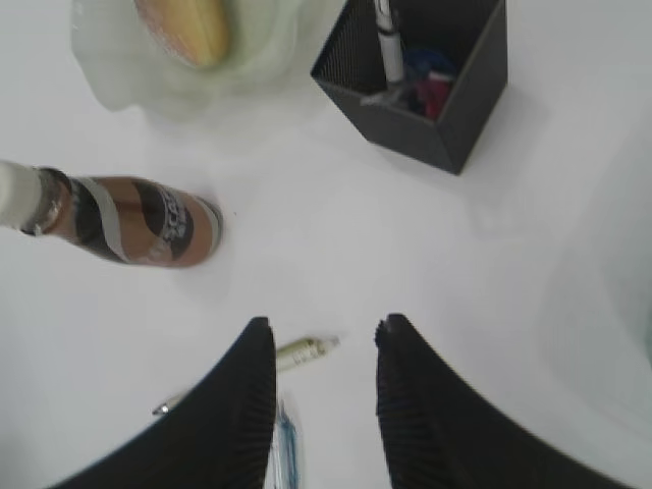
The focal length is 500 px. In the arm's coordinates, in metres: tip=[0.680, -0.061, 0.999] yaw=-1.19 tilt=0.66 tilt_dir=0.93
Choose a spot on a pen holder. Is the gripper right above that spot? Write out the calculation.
Pen holder: pixel (467, 30)
Where the gripper would land: (441, 301)
Error right in the image ~ 0.026 m
Error up in the image ~ 0.151 m
Image right, in the arm's axes = (cos(yaw), sin(yaw)) = (cos(-1.19), sin(-1.19)) = (0.372, -0.928)
Image up, in the arm's axes = (-sin(yaw), cos(yaw)) = (0.928, 0.372)
Move = error right * image right + error up * image up = 0.026 * (0.372, -0.928) + 0.151 * (0.928, 0.372) = (0.150, 0.032) m
Target = tip + move = (0.680, -0.061) + (0.150, 0.032) = (0.830, -0.029) m
Distance to move = sqrt(0.150**2 + 0.032**2) = 0.153 m
Lined up (within 0.02 m)? 0.153 >= 0.02, so no
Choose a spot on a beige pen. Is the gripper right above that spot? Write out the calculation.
Beige pen: pixel (304, 350)
Where the gripper would land: (441, 301)
Error right in the image ~ -0.090 m
Error up in the image ~ -0.033 m
Image right, in the arm's axes = (cos(yaw), sin(yaw)) = (cos(-1.19), sin(-1.19)) = (0.372, -0.928)
Image up, in the arm's axes = (-sin(yaw), cos(yaw)) = (0.928, 0.372)
Move = error right * image right + error up * image up = -0.090 * (0.372, -0.928) + (-0.033) * (0.928, 0.372) = (-0.064, 0.071) m
Target = tip + move = (0.680, -0.061) + (-0.064, 0.071) = (0.616, 0.010) m
Distance to move = sqrt((-0.064)**2 + 0.071**2) = 0.096 m
Lined up (within 0.02 m)? 0.096 >= 0.02, so no
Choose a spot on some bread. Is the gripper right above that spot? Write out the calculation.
Bread: pixel (191, 28)
Where the gripper would land: (441, 301)
Error right in the image ~ -0.168 m
Error up in the image ~ 0.199 m
Image right, in the arm's axes = (cos(yaw), sin(yaw)) = (cos(-1.19), sin(-1.19)) = (0.372, -0.928)
Image up, in the arm's axes = (-sin(yaw), cos(yaw)) = (0.928, 0.372)
Move = error right * image right + error up * image up = -0.168 * (0.372, -0.928) + 0.199 * (0.928, 0.372) = (0.122, 0.230) m
Target = tip + move = (0.680, -0.061) + (0.122, 0.230) = (0.802, 0.169) m
Distance to move = sqrt(0.122**2 + 0.230**2) = 0.260 m
Lined up (within 0.02 m)? 0.260 >= 0.02, so no
